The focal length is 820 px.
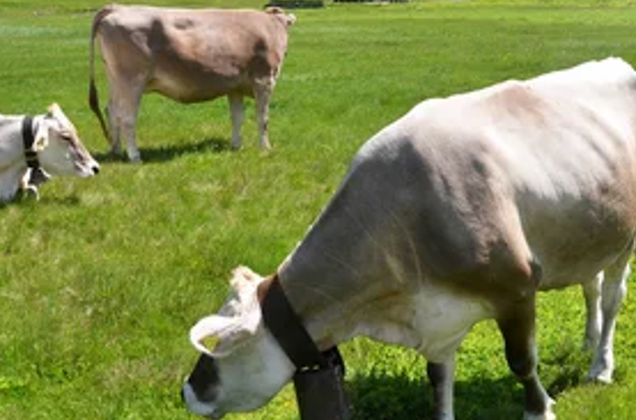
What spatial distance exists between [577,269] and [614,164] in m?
0.96

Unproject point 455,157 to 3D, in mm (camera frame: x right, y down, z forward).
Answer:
(1018, -388, 5977)

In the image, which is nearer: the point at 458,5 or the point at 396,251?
the point at 396,251

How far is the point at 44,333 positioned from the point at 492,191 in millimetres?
5228

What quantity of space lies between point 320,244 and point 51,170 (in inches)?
365

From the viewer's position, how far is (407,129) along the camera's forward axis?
6.14 m

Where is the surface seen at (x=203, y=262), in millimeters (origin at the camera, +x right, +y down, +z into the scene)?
(-1425, 642, 10890)

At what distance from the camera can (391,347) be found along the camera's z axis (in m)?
8.60

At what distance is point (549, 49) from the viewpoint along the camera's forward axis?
34.4m

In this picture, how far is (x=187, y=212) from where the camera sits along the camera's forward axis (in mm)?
13116

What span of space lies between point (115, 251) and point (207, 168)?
182 inches

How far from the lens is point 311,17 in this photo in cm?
6749

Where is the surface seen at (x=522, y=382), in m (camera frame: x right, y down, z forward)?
(1.73, 1.44, 6.94)

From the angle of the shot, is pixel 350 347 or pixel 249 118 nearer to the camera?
pixel 350 347

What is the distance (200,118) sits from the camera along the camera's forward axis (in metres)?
22.0

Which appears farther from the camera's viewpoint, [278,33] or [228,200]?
[278,33]

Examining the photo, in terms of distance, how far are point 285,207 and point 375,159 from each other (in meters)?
7.18

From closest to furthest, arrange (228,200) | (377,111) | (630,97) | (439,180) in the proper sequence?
(439,180)
(630,97)
(228,200)
(377,111)

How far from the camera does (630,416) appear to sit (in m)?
6.76

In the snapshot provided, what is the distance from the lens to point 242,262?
35.6 ft

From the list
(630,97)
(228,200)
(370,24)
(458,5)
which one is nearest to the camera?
(630,97)

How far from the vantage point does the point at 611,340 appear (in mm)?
7721

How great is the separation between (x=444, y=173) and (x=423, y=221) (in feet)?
1.25
